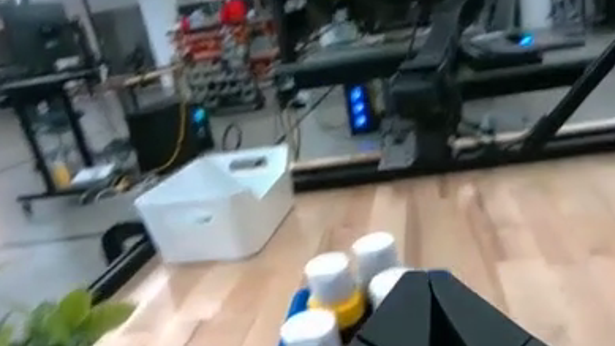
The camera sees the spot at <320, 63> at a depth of 1.2 meters.
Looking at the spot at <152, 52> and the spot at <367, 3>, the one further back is the spot at <152, 52>.
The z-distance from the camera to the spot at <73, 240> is 3.6 meters.
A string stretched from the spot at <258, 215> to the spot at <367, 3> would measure 0.3 meters.
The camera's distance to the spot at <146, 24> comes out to 5.2 meters.
